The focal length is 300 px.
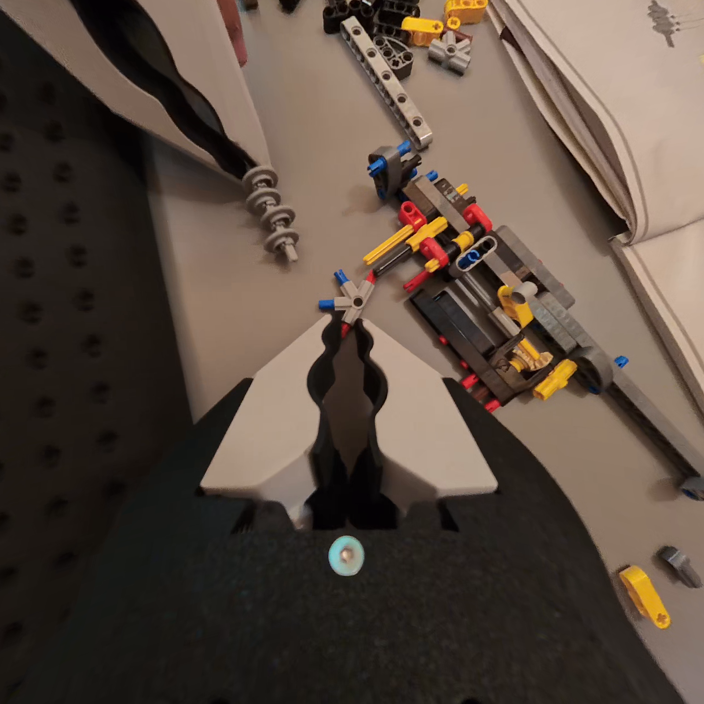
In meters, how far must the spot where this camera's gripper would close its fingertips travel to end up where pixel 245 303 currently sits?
0.056

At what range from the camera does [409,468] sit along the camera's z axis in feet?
0.221

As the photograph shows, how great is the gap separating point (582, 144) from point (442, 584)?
0.211 m

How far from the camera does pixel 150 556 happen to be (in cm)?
5.3

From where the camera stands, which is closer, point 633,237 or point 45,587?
point 45,587

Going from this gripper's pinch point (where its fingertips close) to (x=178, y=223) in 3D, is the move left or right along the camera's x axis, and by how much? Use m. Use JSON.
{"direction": "left", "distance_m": 0.093}

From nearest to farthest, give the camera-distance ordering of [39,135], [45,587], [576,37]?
1. [45,587]
2. [39,135]
3. [576,37]

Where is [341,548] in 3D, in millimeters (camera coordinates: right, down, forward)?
(-2, 34, 52)

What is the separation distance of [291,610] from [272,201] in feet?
0.509

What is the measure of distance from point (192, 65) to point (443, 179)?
119mm

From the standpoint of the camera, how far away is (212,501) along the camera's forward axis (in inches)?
2.43

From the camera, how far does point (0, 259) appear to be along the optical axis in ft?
0.440

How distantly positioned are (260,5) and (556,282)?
0.234m

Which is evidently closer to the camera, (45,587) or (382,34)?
(45,587)

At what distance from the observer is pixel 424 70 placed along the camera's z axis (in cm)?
17.2

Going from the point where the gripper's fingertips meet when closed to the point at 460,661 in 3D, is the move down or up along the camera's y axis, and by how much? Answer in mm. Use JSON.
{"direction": "down", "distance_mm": 56}

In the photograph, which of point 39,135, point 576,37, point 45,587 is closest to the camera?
point 45,587

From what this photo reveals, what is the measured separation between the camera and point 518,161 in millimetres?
166

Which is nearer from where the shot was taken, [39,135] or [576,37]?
[39,135]

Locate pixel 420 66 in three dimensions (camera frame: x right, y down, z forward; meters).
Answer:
(0.040, -0.166, 0.172)

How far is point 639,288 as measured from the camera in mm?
156

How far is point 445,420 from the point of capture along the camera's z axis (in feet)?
0.263

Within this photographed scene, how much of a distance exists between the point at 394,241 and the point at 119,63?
13.1 centimetres

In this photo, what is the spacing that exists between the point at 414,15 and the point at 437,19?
0.017m

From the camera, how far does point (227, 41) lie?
11.4 cm

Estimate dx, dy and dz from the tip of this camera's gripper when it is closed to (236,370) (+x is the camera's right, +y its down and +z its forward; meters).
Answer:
(-0.058, 0.025, -0.001)

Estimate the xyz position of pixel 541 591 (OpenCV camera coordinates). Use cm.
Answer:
(2.9, 3.7, 4.5)
